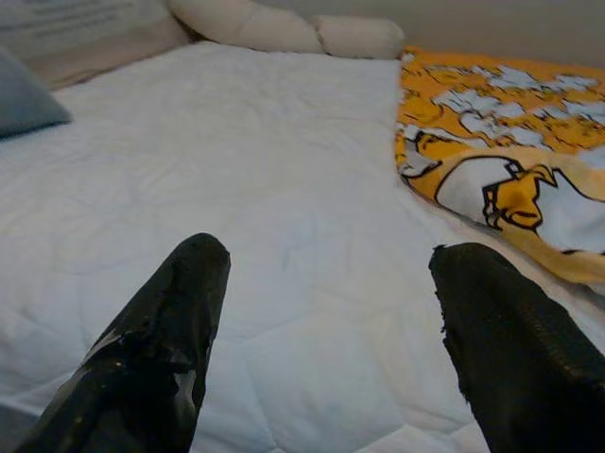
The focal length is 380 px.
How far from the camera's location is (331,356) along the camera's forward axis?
330mm

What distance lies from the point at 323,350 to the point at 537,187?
0.292 m

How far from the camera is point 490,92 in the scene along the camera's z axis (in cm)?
88.6

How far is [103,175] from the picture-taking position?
0.545m

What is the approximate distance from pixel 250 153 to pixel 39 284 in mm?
342

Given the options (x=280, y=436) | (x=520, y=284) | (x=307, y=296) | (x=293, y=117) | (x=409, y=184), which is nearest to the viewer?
(x=520, y=284)

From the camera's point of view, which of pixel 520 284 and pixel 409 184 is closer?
pixel 520 284

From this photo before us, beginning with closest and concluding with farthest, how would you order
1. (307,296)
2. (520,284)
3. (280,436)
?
(520,284)
(280,436)
(307,296)

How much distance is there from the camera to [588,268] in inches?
14.17

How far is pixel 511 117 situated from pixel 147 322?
0.862m

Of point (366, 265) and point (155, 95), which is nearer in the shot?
point (366, 265)

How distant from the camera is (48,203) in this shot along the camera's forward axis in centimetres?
48.5

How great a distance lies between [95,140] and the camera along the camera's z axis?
25.00 inches

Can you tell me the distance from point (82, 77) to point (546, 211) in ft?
3.182

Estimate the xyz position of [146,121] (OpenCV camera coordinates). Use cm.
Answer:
(-27.9, -19.4, 71.3)

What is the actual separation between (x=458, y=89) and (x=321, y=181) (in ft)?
1.801

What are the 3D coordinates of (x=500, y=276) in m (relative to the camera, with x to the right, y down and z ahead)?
(0.041, 0.010, 0.078)

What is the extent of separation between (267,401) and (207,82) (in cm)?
78.9

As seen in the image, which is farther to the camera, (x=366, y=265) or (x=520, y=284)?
(x=366, y=265)

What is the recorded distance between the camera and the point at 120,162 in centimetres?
57.8

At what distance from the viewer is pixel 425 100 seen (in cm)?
82.4

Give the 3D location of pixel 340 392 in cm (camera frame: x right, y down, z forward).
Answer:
(3.4, 13.3, 31.2)

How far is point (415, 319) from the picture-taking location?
35.7 cm
